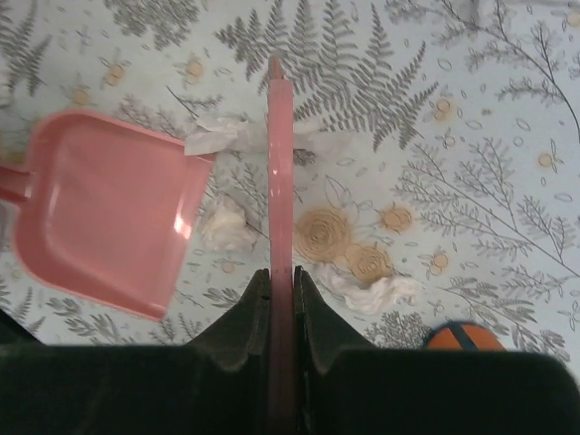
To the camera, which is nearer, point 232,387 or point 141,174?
point 232,387

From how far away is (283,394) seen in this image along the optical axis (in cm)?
9.6

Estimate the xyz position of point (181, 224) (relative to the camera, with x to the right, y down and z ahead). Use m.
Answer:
(-0.085, 0.006, 0.305)

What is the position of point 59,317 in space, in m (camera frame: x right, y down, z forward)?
(-0.200, 0.086, 0.331)

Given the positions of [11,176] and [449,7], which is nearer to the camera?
[449,7]

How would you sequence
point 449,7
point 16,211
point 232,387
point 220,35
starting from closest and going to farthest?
point 232,387, point 449,7, point 220,35, point 16,211

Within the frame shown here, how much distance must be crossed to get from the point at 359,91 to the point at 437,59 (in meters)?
0.056

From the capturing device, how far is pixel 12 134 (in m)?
0.311

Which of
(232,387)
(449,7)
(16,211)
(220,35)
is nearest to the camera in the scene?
(232,387)

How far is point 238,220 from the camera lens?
299mm

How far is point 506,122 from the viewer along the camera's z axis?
0.869ft

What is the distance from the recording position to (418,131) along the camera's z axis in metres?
0.273

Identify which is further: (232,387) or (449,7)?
(449,7)

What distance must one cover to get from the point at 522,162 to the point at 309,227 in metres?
0.154

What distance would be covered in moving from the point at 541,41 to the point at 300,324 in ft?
0.882

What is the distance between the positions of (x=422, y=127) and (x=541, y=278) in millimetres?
138

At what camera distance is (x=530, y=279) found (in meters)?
0.278

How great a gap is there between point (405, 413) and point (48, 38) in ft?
1.186

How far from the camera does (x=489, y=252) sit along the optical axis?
0.915ft

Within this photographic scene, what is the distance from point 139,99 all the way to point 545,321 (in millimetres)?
343

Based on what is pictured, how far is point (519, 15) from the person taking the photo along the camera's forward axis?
0.255 metres

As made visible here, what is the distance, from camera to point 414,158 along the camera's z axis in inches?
10.86

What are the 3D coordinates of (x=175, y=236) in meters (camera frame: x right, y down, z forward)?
(-0.090, 0.015, 0.307)
